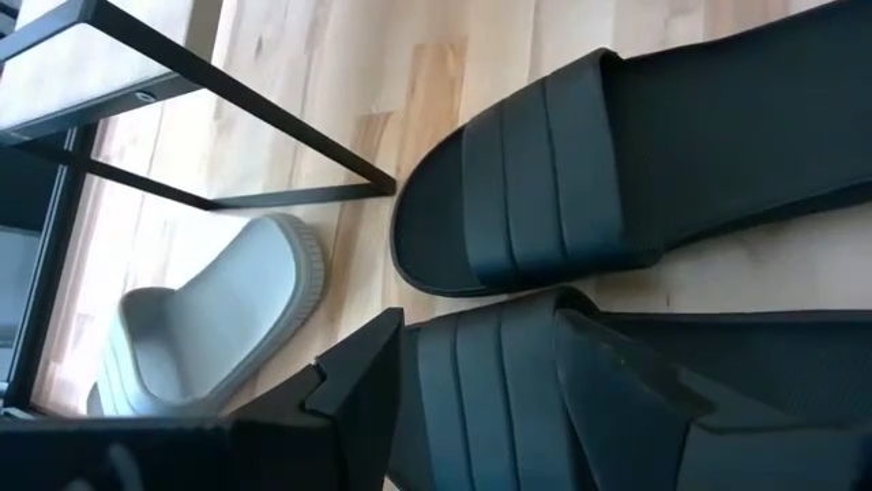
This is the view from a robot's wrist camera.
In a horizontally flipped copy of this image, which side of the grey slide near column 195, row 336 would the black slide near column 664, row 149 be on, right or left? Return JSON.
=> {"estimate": "left"}
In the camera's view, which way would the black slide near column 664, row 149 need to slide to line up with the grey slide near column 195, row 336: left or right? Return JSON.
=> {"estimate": "left"}
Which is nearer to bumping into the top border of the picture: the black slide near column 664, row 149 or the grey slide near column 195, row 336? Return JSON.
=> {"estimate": "the black slide"}
